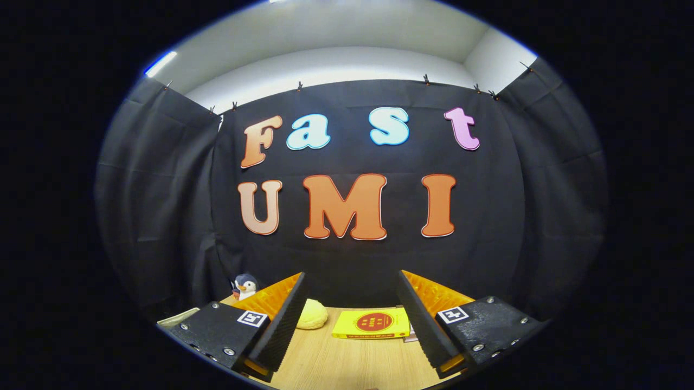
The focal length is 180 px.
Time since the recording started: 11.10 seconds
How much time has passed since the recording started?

11.10 seconds

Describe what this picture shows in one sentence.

A two-fingered gripper reaches over a wooden table holding a yellow box, a yellow object and a penguin toy, with colourful letters on a black curtain behind.

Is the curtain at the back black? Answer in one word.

Yes

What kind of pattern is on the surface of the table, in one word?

Woodgrain

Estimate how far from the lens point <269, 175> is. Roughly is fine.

It's 879 mm away.

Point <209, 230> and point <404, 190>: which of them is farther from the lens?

That's point <209, 230>.

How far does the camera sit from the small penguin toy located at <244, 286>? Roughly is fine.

Roughly 559 mm from the viewpoint.

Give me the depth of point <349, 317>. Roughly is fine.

Its depth is about 547 mm.

